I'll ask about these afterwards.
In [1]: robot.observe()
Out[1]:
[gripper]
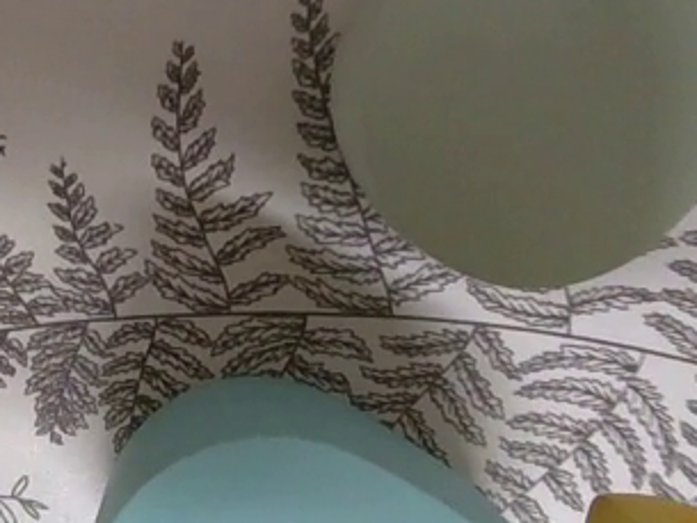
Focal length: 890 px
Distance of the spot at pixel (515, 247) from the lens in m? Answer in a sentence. Looking through the camera, the spot at pixel (515, 247) is about 0.096 meters away.
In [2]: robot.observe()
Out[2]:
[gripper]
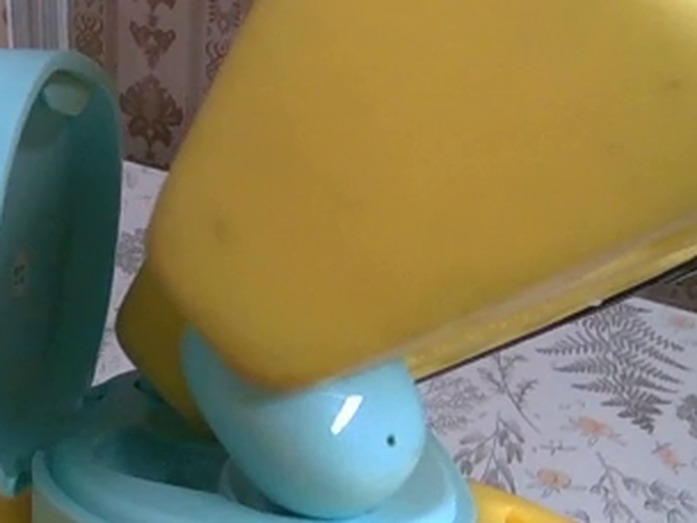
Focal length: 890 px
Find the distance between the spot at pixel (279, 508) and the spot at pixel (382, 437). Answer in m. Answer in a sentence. The spot at pixel (279, 508) and the spot at pixel (382, 437) are 0.009 meters apart.
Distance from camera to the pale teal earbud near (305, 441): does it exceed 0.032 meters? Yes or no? yes
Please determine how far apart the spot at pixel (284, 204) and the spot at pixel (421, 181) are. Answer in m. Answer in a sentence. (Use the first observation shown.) The Euclidean distance from the spot at pixel (284, 204) to the spot at pixel (421, 181) measures 0.026 meters.
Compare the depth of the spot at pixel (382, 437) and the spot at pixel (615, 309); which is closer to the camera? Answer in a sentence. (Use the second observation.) Comparing the spot at pixel (382, 437) and the spot at pixel (615, 309), the smaller distance from the camera belongs to the spot at pixel (382, 437).
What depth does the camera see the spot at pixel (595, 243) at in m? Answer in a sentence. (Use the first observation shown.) The estimated depth of the spot at pixel (595, 243) from the camera is 0.097 meters.
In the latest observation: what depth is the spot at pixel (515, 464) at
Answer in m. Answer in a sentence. Relative to the camera, the spot at pixel (515, 464) sits at a depth of 0.522 meters.
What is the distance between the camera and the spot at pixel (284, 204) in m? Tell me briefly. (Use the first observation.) The spot at pixel (284, 204) sits 0.114 meters from the camera.
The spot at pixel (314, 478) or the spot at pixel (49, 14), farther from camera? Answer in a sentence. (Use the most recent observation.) Comparing how far the spot at pixel (314, 478) and the spot at pixel (49, 14) are from the camera, the farther is the spot at pixel (49, 14).
